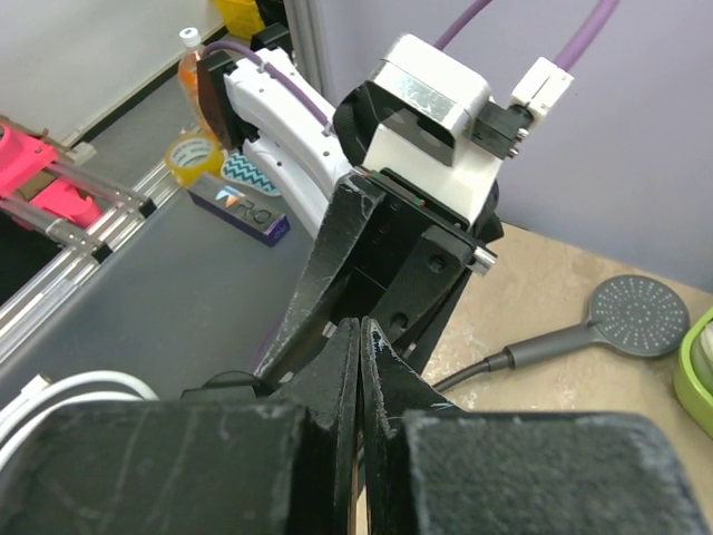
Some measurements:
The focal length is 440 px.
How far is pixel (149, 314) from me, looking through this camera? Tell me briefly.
Close to 26.0 inches.

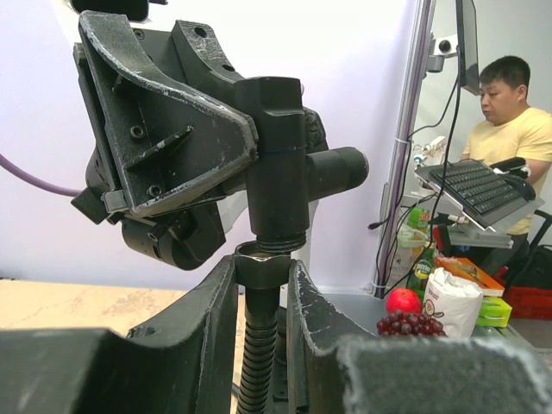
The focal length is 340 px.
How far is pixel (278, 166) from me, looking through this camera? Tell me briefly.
Close to 4.6 inches.

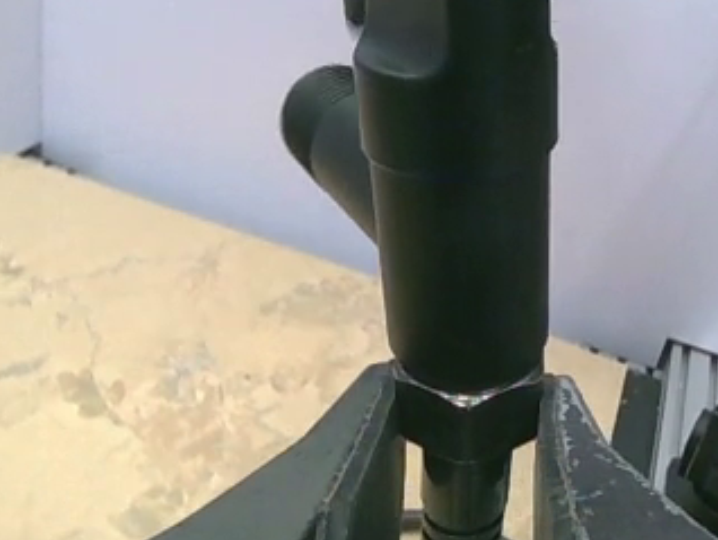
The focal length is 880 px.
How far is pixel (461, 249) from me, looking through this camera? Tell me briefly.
Close to 4.4 inches.

